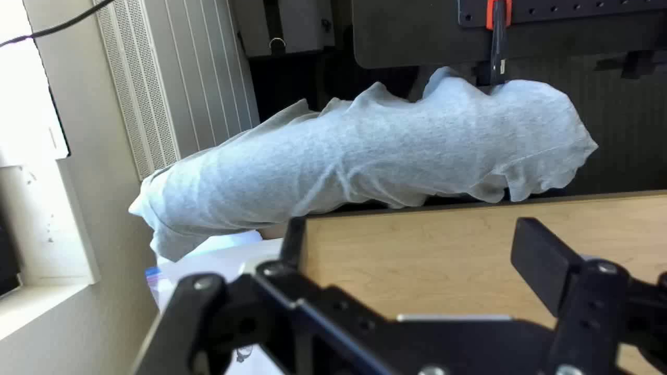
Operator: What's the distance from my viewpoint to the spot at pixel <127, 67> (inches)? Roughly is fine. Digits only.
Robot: 30
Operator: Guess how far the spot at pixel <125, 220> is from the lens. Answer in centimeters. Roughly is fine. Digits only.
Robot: 79
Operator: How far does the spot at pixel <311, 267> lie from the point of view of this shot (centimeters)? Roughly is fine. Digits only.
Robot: 62
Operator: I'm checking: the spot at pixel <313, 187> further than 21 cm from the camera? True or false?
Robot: true
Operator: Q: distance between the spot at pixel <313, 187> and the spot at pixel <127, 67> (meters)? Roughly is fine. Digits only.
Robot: 0.54
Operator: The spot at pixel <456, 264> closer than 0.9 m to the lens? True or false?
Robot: true
